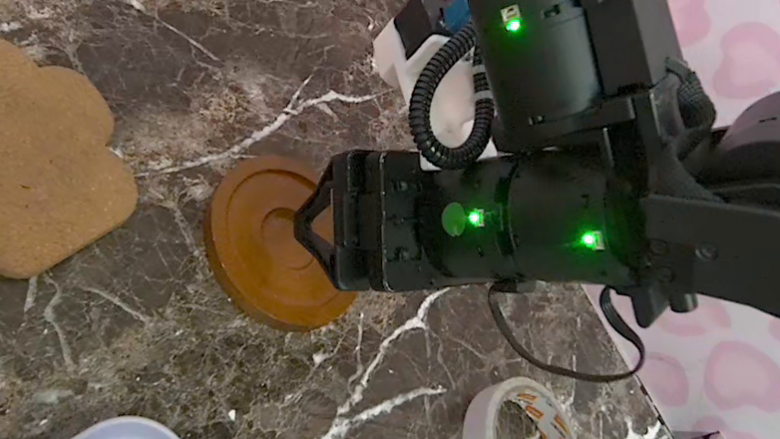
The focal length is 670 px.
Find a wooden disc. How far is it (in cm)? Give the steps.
Pixel: (270, 275)
Opposite edges: (245, 161), (297, 330)
Apparent size = sqrt((297 - 245)^2 + (330 - 161)^2) = 177 px
Actual size ≈ 10.5 cm
Depth = focal length * actual size / apparent size = 670 * 10.5 / 177 = 39.7 cm
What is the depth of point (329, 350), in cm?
41.9
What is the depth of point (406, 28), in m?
0.36
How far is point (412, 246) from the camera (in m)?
0.33
